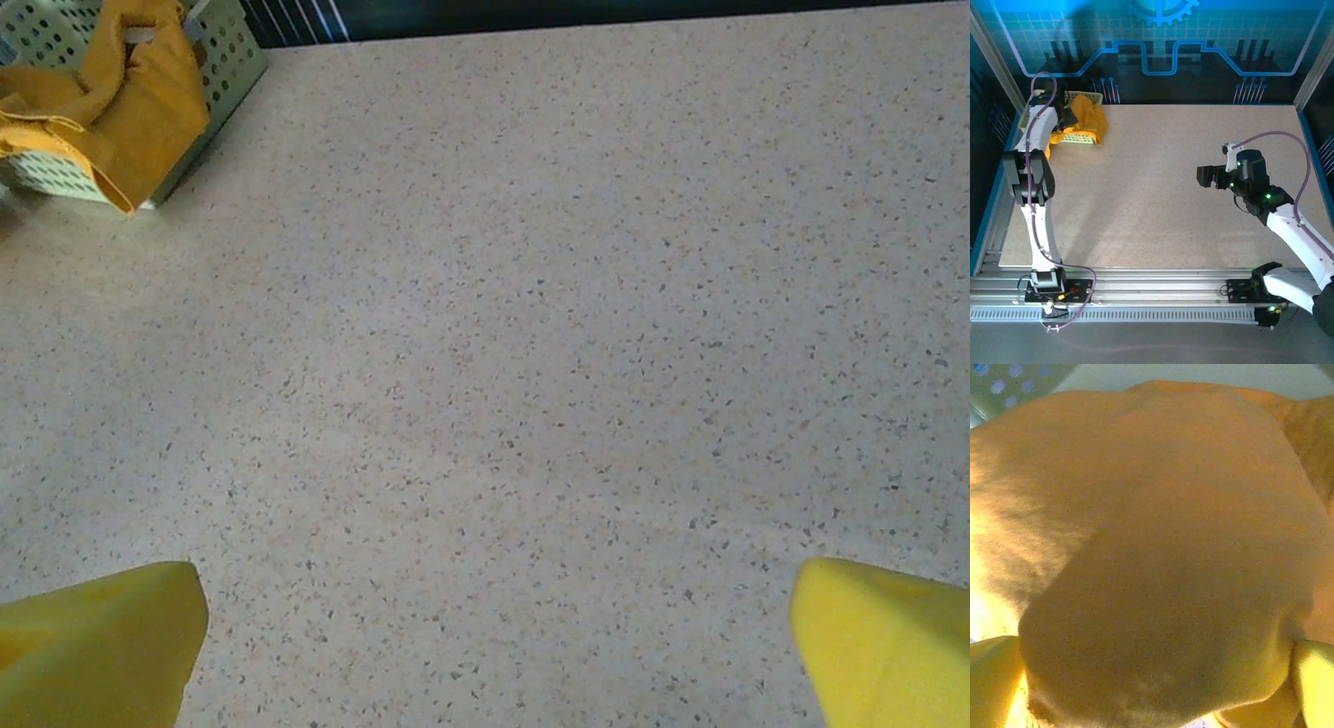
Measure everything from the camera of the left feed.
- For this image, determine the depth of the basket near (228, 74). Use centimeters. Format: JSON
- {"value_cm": 52.8}
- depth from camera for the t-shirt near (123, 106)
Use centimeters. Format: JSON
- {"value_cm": 42.5}
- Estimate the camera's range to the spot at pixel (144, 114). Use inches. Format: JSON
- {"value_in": 17.1}
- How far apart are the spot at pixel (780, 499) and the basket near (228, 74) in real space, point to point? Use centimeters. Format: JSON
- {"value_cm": 55.3}
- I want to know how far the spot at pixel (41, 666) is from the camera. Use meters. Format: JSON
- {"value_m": 0.063}
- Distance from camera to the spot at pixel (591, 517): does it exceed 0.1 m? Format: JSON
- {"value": true}
